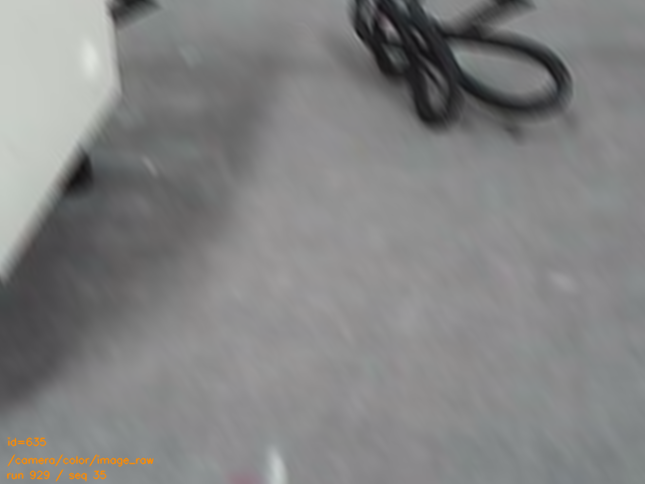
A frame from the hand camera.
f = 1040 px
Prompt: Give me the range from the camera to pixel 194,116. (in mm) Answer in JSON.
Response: {"value_mm": 515}

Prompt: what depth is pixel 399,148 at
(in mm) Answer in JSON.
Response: {"value_mm": 486}

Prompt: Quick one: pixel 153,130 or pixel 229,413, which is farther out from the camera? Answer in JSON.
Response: {"value": "pixel 153,130"}

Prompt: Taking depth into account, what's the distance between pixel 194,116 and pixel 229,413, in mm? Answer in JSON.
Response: {"value_mm": 227}

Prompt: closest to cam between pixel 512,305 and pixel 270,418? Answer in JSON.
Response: {"value": "pixel 270,418"}

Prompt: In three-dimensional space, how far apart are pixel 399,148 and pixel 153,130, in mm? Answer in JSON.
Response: {"value_mm": 119}

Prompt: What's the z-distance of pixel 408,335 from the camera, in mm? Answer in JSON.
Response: {"value_mm": 360}

